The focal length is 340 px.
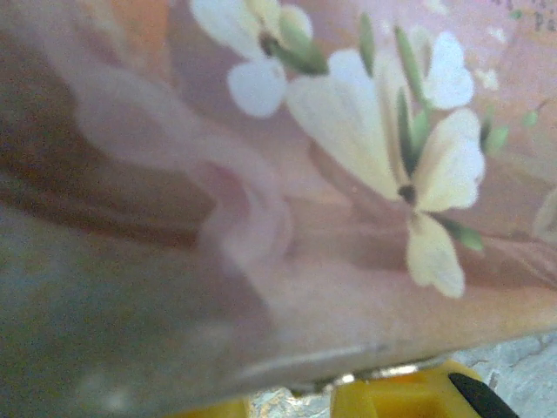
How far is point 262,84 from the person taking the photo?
0.132 meters

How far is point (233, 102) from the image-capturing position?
0.126m

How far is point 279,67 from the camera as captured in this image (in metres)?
0.136

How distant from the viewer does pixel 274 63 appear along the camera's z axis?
5.33 inches

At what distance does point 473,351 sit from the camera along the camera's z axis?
0.158 metres

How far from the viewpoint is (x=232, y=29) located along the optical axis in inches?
5.09

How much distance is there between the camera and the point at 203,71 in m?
0.122

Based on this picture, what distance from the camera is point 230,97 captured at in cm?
12.6
